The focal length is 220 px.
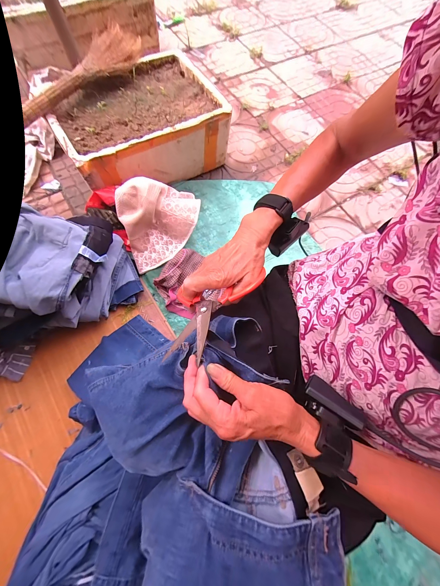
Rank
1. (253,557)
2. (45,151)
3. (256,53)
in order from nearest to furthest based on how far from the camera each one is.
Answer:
(253,557) < (45,151) < (256,53)

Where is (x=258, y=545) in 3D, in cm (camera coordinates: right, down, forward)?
(4.0, 26.3, 22.8)

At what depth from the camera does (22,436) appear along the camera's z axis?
1.924ft

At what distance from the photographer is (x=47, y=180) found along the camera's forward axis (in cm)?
90.0

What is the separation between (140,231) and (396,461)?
73.9cm

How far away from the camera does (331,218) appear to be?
877mm

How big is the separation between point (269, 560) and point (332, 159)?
49.6cm

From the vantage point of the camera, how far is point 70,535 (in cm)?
43.2

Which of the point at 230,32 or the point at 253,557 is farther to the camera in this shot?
the point at 230,32

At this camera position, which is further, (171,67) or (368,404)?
(171,67)

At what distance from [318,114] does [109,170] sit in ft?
3.319

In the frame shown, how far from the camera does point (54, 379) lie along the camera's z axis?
640mm

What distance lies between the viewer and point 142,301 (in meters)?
0.715

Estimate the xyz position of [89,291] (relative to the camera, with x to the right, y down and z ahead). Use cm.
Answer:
(-37.6, -0.3, 62.9)

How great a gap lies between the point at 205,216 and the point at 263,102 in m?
0.722

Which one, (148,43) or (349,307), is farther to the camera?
(148,43)

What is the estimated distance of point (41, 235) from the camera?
1.795 feet

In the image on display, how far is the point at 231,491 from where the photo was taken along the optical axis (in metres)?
0.258

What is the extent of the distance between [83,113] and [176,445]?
40.56 inches

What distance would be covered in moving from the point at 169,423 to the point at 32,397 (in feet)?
1.993

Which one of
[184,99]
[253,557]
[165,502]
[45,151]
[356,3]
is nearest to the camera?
[253,557]

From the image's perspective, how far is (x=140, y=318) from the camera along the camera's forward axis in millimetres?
672

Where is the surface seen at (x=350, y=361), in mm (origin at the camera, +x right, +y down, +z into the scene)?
(162, 85, 270)
